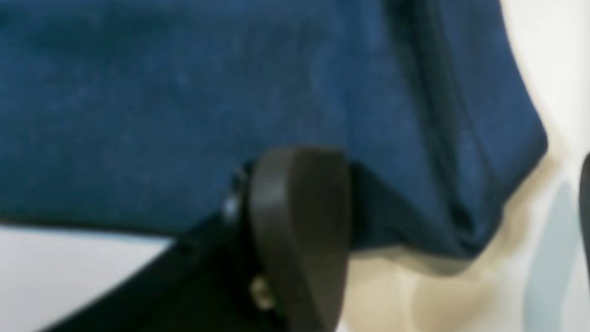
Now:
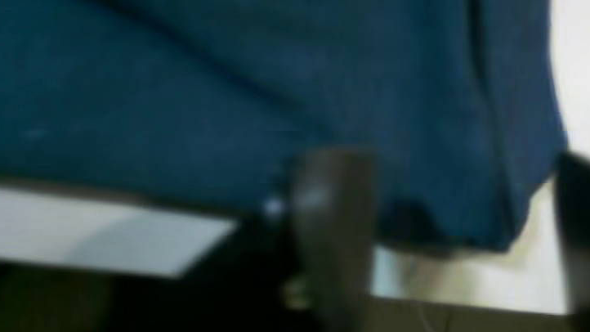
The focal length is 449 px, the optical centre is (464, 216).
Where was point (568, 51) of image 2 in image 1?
out of view
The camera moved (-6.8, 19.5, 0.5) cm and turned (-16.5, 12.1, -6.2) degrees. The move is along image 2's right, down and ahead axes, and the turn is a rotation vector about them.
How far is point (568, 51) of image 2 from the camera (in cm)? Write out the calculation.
Same point in image 1: out of view, so can't triangulate
Depth ≈ 13.6 cm
